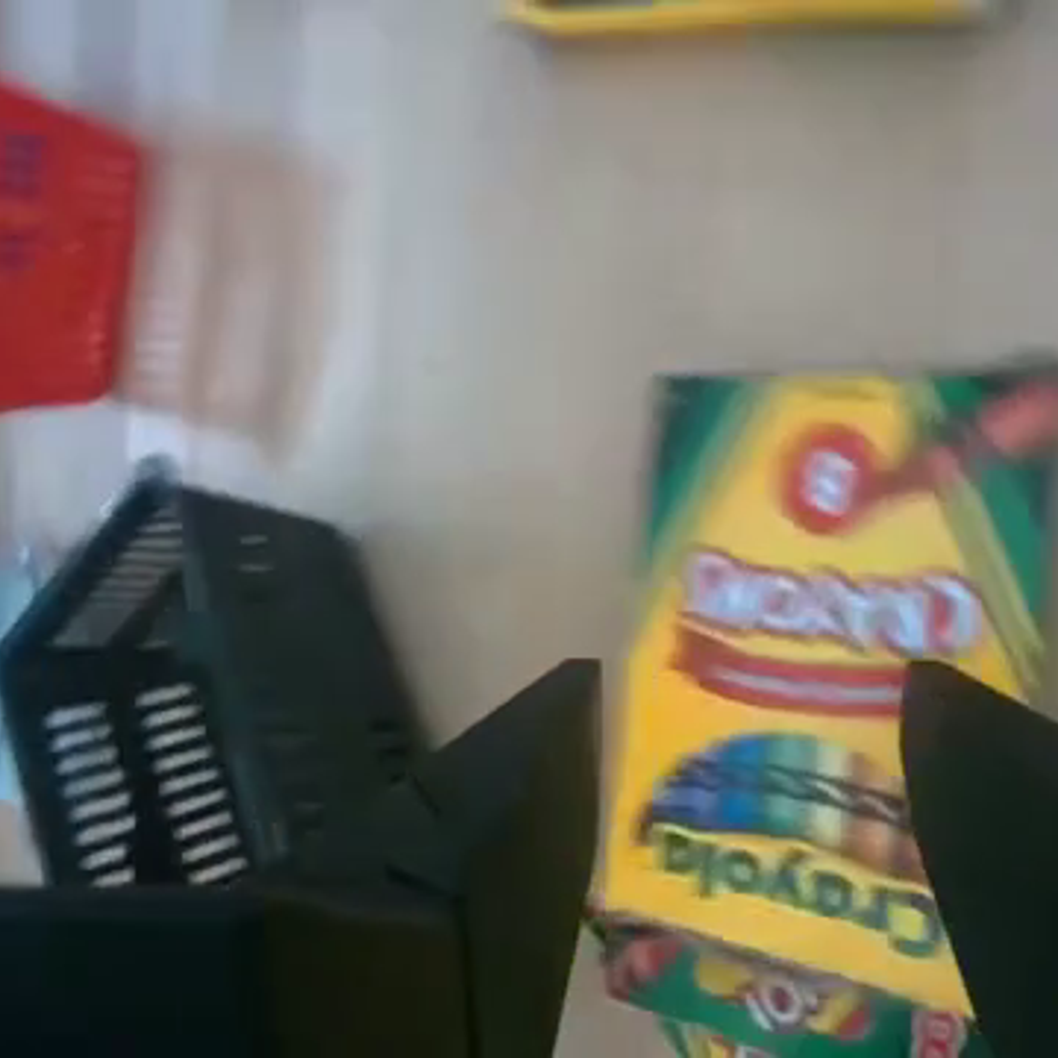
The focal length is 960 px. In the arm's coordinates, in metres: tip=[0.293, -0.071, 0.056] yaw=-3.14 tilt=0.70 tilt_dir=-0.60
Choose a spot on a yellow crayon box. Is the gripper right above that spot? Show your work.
Yellow crayon box: pixel (844, 556)
Going straight down, the gripper lands at: (932, 657)
Gap right in the image ≈ -0.009 m
Gap up in the image ≈ 0.017 m
Image right, in the arm's axes = (cos(yaw), sin(yaw)) = (cos(-3.14), sin(-3.14)) = (-1.000, -0.002)
Image up, in the arm's axes = (-sin(yaw), cos(yaw)) = (0.002, -1.000)
Move = gap right × image right + gap up × image up = -0.009 × (-1.000, -0.002) + 0.017 × (0.002, -1.000) = (0.009, -0.017) m
Goal = tip + move = (0.293, -0.071) + (0.009, -0.017) = (0.302, -0.088) m
Distance to move = √(0.009² + (-0.017)²) = 0.019 m
Lined up (within 0.02 m)? 0.019 < 0.02, so yes
